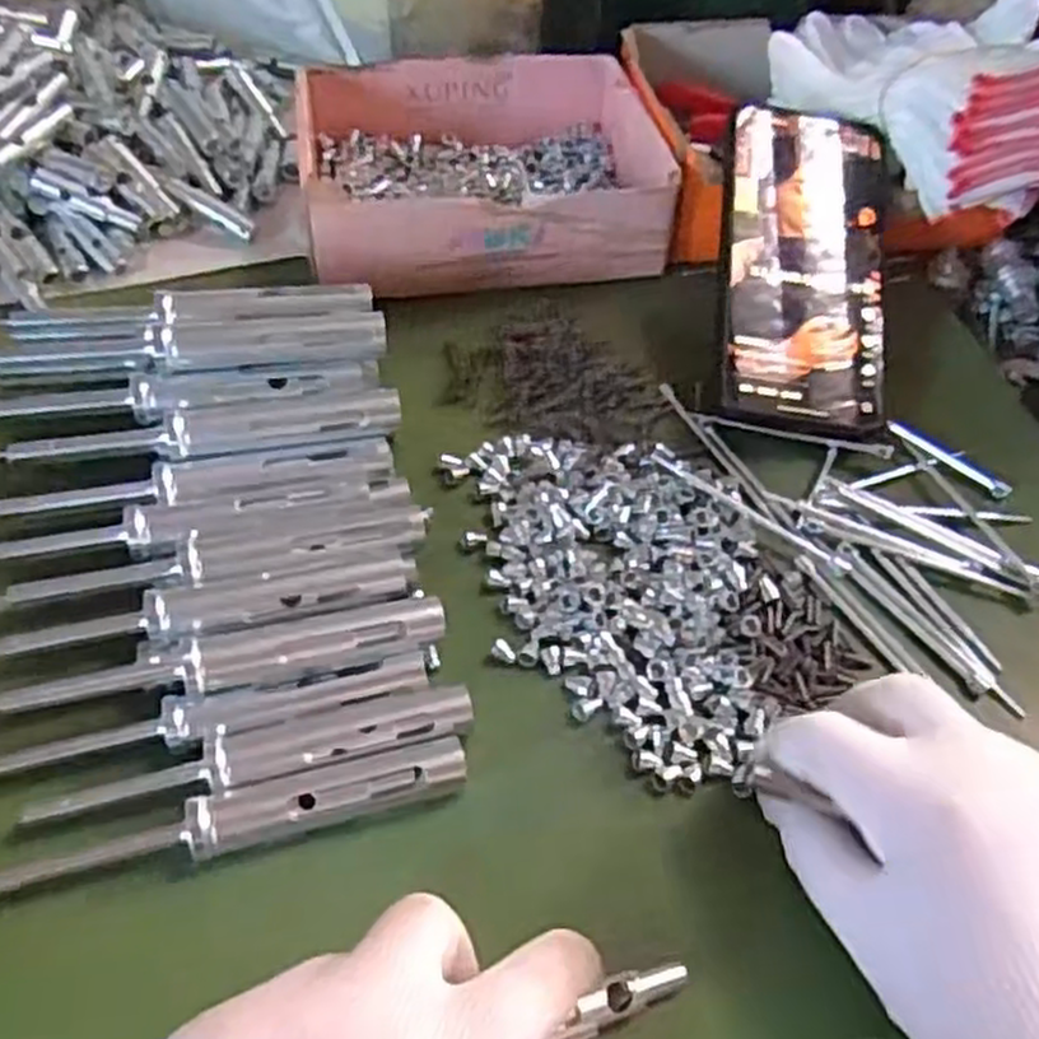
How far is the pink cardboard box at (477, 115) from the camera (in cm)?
47.9
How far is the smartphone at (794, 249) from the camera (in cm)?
42.5
